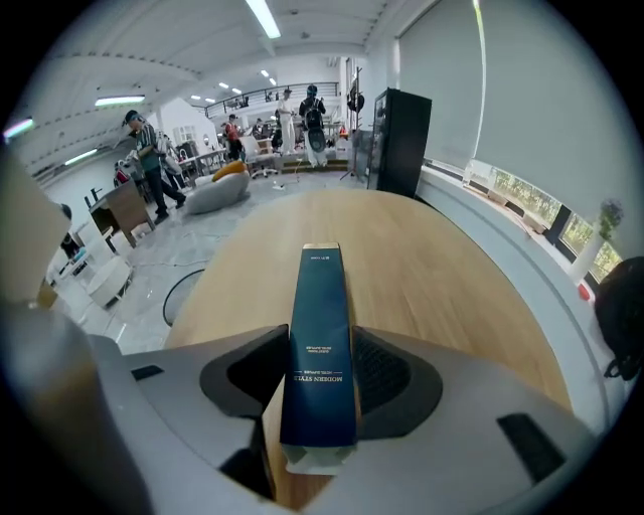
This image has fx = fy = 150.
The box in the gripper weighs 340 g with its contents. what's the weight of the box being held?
The box weighs 340 g including its contents.
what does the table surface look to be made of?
Light wood or wood laminate
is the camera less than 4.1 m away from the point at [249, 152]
yes
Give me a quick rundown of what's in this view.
A gripper is holding a long dark blue box over a wooden table with a rounded end. Behind it is a bright white open-plan room with several people, a grey lounge seat and a tall black cabinet. On the right there are pale window blinds, a ledge with a plant in a white vase, and a black bag.
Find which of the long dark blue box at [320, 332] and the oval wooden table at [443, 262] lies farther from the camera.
the oval wooden table
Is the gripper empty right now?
No, it has a box between its fingers.
